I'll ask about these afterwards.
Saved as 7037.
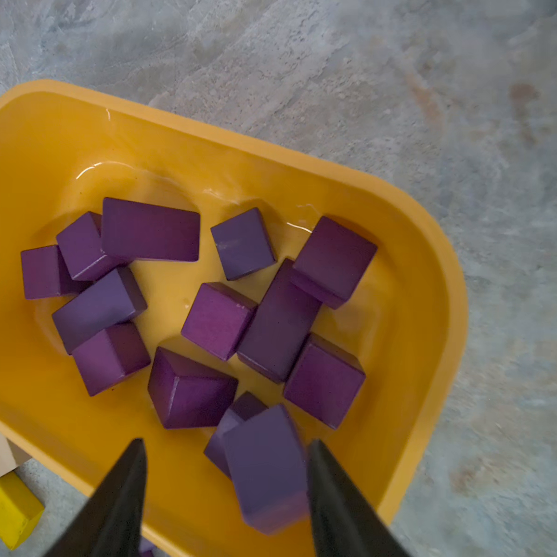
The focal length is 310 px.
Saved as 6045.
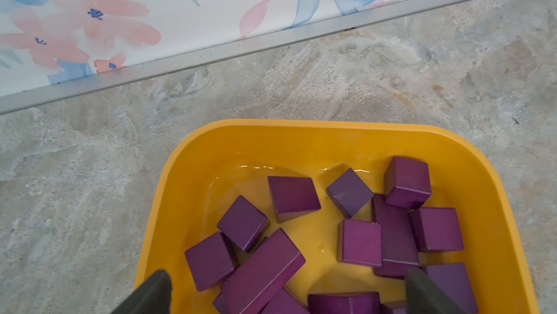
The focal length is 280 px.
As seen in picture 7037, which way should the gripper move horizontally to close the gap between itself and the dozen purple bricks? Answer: Left
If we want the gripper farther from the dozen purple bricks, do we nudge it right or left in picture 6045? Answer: Left
